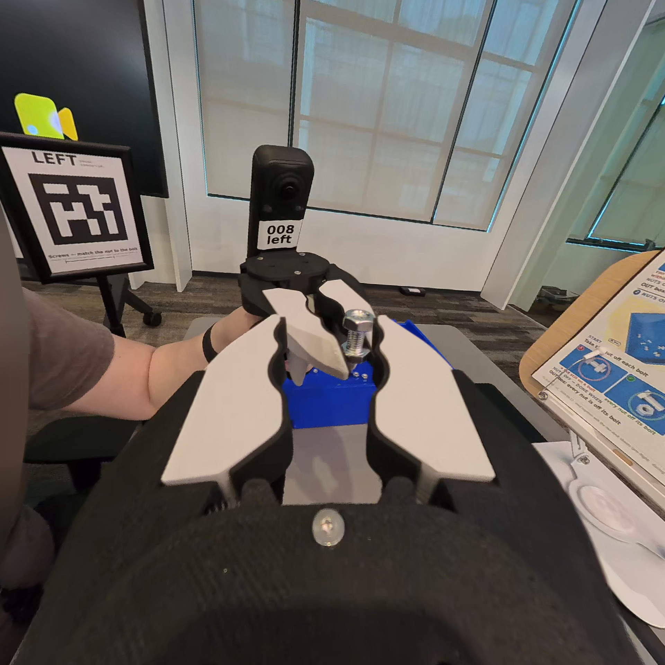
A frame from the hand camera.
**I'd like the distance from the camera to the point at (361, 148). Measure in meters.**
2.580 meters

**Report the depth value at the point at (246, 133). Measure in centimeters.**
236.7 centimeters

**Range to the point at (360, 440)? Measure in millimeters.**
454 millimeters

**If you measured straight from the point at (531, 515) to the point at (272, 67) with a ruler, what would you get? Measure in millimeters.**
3050 millimeters

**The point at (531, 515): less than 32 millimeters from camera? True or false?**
false

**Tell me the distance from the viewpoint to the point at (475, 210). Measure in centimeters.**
303.1 centimeters

